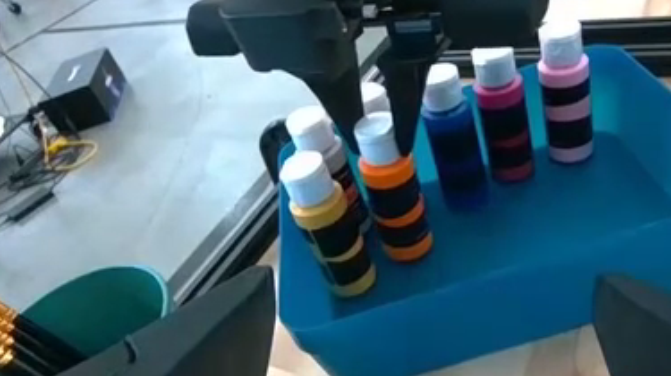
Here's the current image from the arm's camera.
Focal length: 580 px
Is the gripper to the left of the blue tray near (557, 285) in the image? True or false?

True.

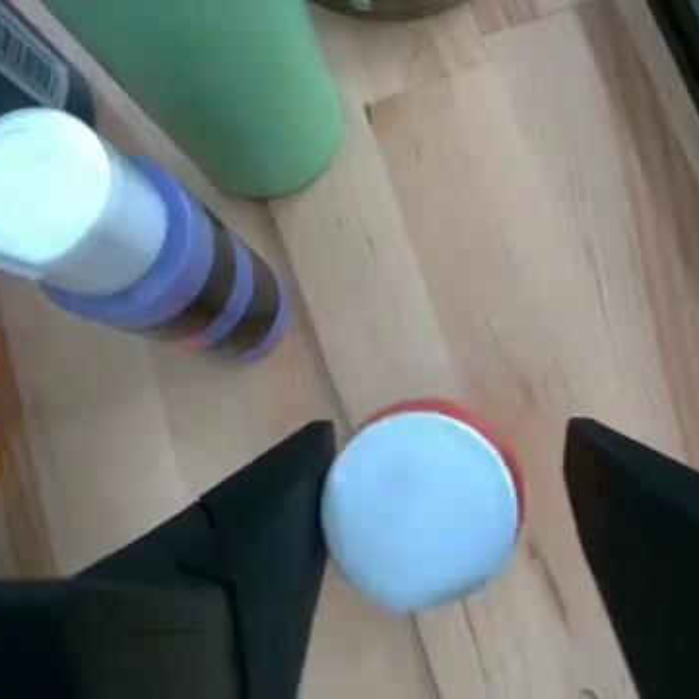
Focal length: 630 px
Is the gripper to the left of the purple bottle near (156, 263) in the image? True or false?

False.

